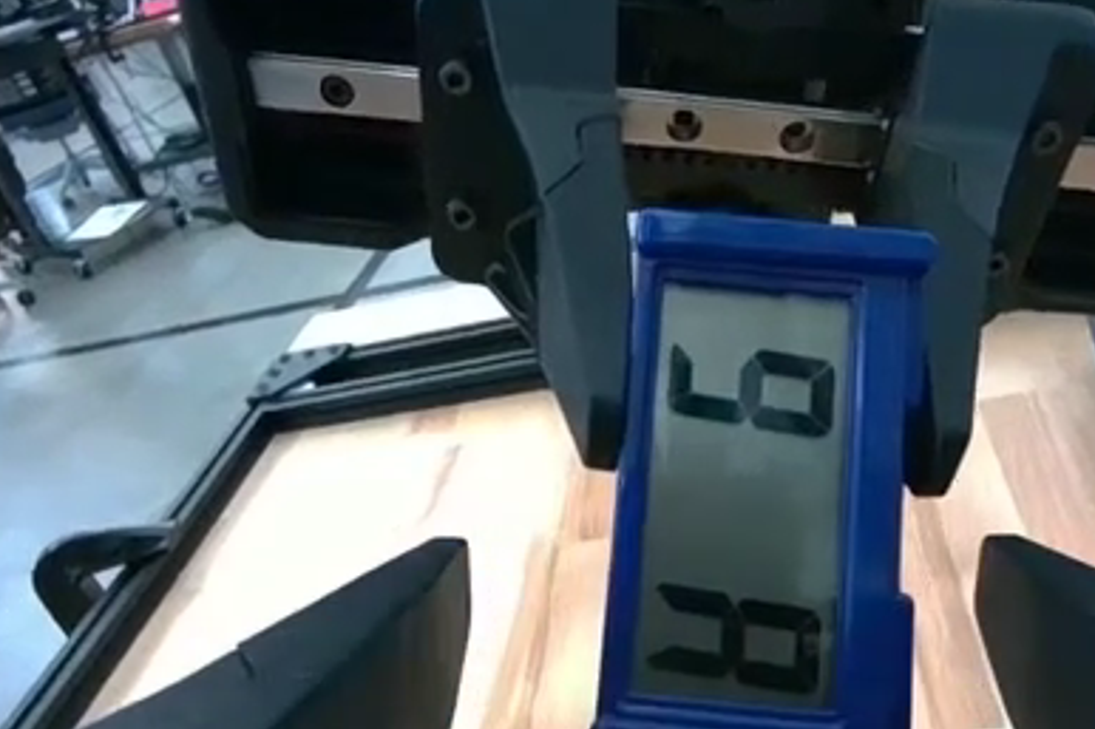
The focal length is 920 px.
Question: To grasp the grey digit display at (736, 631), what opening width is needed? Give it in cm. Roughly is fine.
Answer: roughly 2 cm

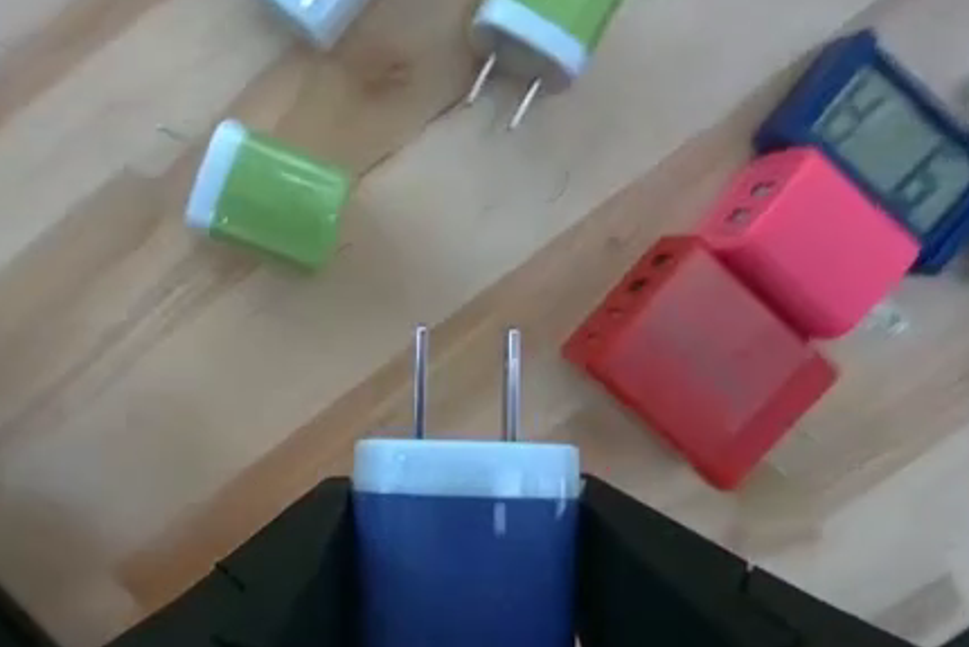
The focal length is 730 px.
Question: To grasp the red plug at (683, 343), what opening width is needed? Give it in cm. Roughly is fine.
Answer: roughly 6 cm

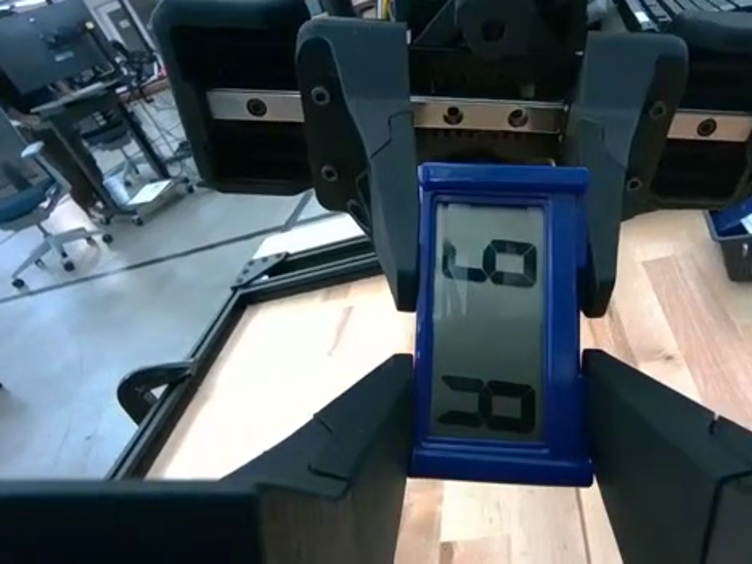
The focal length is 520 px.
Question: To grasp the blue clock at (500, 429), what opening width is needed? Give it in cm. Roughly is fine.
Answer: roughly 3 cm

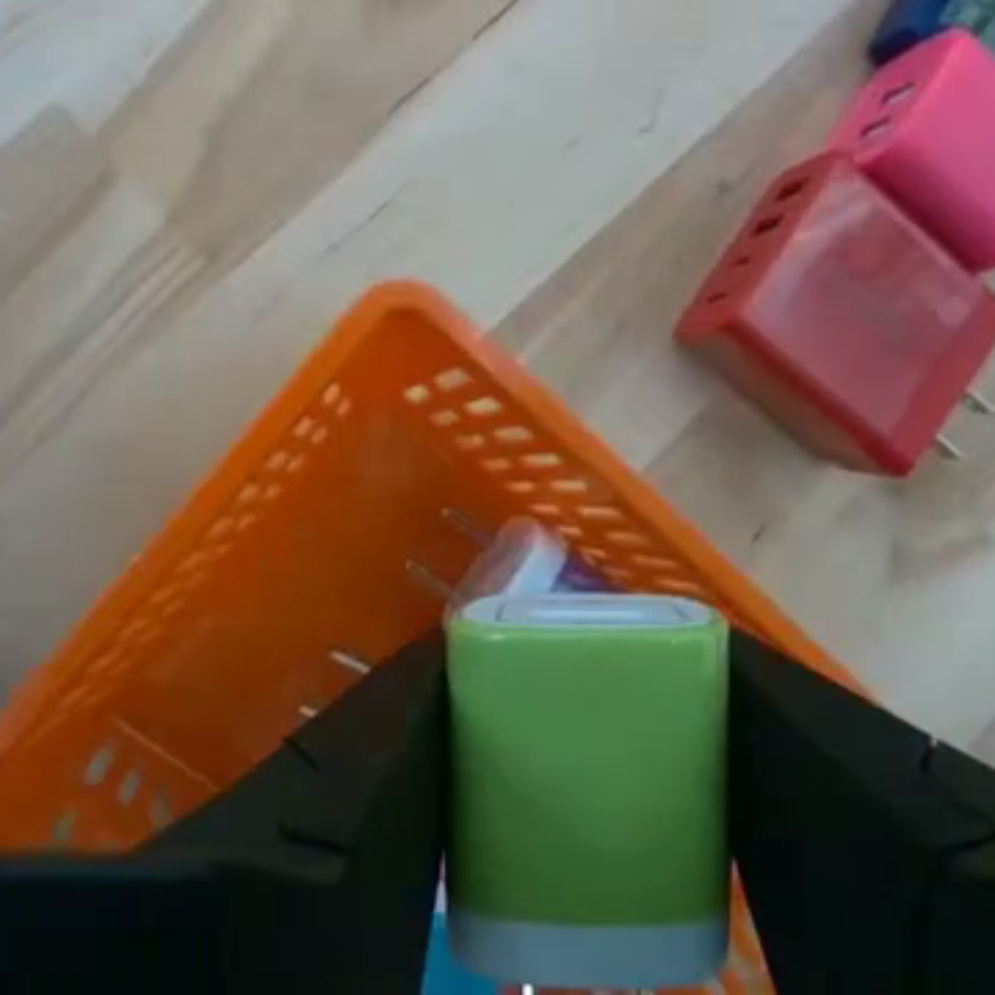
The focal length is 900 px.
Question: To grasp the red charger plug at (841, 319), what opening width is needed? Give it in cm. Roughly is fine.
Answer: roughly 6 cm

